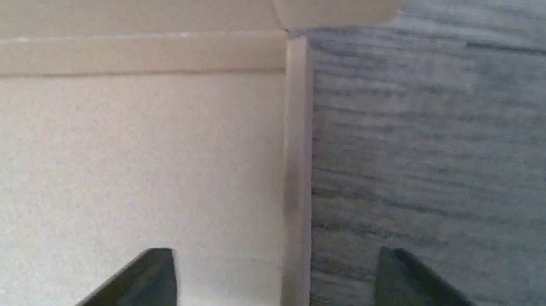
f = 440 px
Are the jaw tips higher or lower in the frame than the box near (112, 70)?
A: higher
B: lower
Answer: B
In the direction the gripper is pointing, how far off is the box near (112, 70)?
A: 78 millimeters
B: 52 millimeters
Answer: A
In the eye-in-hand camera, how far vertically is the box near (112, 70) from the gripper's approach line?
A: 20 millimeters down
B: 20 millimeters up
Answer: B
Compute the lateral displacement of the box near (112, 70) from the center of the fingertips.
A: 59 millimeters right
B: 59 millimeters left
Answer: B
